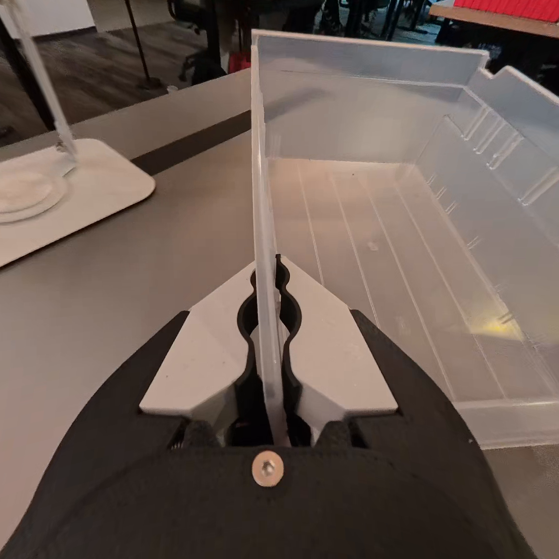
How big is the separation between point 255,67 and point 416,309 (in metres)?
0.218

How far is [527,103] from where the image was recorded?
8.18 inches

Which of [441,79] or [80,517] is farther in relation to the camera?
[441,79]

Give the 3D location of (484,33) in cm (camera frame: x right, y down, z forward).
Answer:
(88.2, -105.7, 119.8)

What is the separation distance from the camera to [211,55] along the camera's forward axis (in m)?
2.012

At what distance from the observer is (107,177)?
0.952ft

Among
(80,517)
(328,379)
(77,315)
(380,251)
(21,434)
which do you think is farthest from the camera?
(380,251)

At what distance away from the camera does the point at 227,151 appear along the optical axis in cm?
35.0

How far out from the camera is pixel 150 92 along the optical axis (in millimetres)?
2389

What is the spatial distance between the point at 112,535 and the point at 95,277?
21.8 cm

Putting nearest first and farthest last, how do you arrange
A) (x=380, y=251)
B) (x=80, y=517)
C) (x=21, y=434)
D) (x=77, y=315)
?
1. (x=80, y=517)
2. (x=21, y=434)
3. (x=77, y=315)
4. (x=380, y=251)

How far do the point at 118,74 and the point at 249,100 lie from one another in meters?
3.182

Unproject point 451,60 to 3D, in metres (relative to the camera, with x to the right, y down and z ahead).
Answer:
(0.151, -0.193, 0.244)

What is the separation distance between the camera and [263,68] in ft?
0.790

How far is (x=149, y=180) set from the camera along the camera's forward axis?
292 mm

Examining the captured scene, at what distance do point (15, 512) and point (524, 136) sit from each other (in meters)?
0.397

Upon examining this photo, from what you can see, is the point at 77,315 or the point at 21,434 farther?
the point at 77,315

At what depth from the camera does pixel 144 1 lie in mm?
4041

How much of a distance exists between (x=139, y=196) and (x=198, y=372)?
26.4cm

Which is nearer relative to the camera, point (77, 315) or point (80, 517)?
point (80, 517)

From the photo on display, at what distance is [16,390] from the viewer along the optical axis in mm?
155

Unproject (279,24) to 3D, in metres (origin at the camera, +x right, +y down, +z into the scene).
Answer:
(-0.010, -2.554, 2.714)

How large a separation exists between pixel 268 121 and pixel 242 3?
2.277 metres
